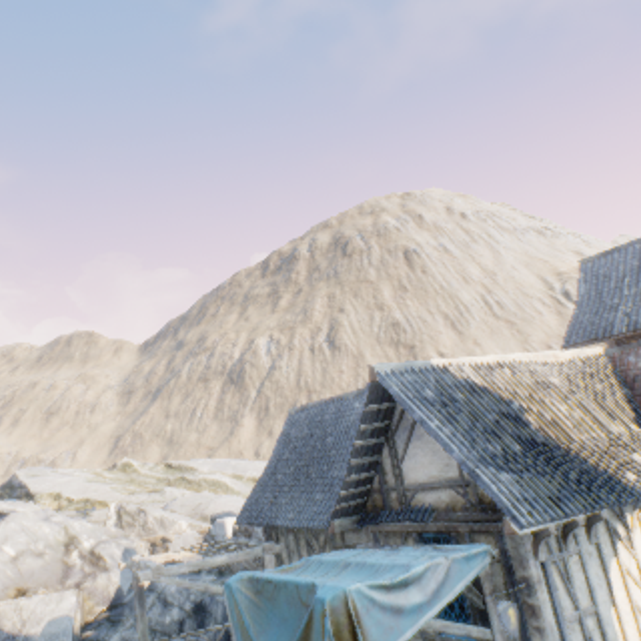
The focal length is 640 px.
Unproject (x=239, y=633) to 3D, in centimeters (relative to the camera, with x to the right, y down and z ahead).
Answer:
(-147, 527, 1134)

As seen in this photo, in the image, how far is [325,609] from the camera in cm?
944

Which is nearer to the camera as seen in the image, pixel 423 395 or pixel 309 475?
pixel 423 395

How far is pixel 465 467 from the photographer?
11482 mm

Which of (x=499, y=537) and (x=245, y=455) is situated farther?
(x=245, y=455)

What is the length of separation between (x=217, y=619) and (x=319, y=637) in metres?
11.3

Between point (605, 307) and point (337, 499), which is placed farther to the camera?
point (605, 307)

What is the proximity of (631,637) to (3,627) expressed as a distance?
52.2ft

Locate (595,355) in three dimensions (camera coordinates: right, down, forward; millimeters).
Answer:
(6820, 793, 17455)

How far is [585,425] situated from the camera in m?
14.3

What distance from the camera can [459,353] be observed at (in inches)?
3045

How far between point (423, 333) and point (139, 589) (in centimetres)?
6695

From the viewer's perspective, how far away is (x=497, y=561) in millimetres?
11602

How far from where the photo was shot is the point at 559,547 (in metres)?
11.7

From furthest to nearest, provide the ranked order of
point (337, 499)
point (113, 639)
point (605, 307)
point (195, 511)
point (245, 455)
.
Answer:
1. point (245, 455)
2. point (195, 511)
3. point (605, 307)
4. point (113, 639)
5. point (337, 499)

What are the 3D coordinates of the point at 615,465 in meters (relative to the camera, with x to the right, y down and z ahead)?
(5.45, 2.67, 13.27)

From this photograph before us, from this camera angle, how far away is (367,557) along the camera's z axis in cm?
1173

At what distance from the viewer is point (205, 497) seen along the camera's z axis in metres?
29.3

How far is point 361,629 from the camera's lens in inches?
375

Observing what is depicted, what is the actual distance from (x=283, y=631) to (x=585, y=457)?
6549 mm

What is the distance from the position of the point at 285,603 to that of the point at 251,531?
13158 mm

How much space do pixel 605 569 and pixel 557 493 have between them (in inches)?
67.5

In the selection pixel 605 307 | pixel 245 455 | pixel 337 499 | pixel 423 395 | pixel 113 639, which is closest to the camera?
pixel 423 395
